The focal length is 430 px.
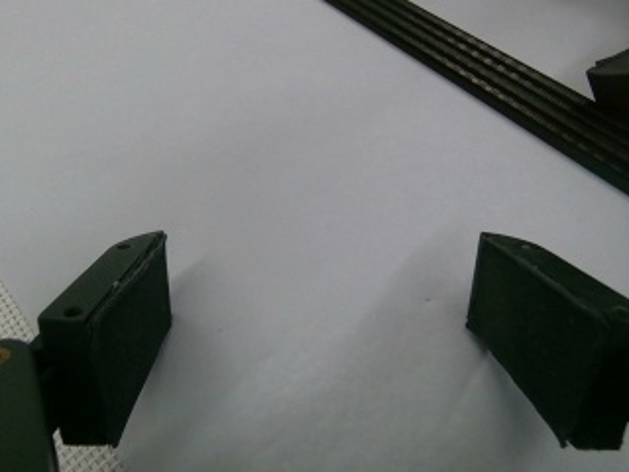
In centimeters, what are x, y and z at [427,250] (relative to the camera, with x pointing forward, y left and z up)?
(11.4, -2.9, -0.4)

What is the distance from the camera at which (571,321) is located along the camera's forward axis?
6.7 centimetres

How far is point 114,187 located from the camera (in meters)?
0.117

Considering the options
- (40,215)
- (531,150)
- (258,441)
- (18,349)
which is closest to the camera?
(18,349)

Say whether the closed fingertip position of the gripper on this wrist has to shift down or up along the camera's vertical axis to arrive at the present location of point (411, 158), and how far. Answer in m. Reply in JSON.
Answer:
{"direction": "up", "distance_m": 0.030}

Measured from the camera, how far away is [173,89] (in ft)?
0.446

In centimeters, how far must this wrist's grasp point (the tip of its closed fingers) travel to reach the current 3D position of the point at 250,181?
3.1

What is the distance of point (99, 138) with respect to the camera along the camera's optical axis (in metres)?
0.125

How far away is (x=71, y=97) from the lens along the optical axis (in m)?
0.132

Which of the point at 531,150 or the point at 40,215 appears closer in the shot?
the point at 40,215

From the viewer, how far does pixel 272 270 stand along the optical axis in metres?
0.108

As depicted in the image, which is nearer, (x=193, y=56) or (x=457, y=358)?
(x=457, y=358)

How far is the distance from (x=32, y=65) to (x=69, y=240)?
0.240 feet

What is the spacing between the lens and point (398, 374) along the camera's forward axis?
0.098m

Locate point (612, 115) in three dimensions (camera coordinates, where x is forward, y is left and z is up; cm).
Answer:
(13.6, -9.0, 3.7)

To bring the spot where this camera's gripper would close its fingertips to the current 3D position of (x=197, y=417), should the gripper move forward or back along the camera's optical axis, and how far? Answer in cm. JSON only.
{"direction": "back", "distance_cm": 2.3}

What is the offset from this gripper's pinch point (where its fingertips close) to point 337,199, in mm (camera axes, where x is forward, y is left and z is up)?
(6, -5, 18)

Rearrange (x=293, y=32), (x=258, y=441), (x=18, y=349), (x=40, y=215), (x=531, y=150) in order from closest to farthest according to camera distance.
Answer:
(x=18, y=349) < (x=258, y=441) < (x=40, y=215) < (x=531, y=150) < (x=293, y=32)

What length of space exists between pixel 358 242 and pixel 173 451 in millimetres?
65

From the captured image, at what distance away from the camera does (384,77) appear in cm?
14.4

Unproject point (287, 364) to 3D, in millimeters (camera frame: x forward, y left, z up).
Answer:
(98, 6, -29)

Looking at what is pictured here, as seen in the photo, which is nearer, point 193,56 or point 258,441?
point 258,441

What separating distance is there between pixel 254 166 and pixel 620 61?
0.343ft

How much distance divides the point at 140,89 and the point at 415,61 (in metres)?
0.093

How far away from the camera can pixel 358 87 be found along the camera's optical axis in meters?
0.141

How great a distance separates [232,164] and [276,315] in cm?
4.7

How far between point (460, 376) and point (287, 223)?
0.183 ft
